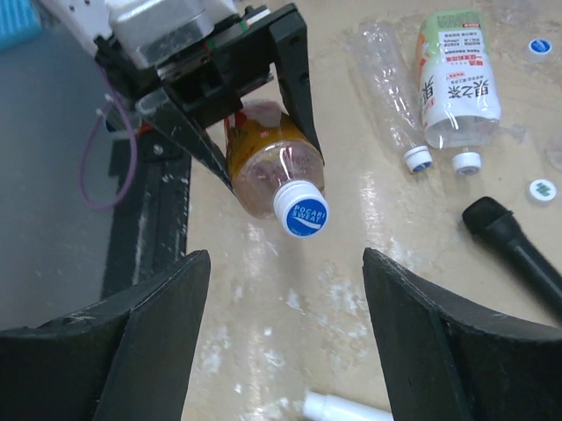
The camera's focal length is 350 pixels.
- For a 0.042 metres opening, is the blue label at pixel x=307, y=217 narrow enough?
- yes
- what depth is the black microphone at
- 0.373 metres
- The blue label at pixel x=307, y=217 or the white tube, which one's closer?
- the blue label
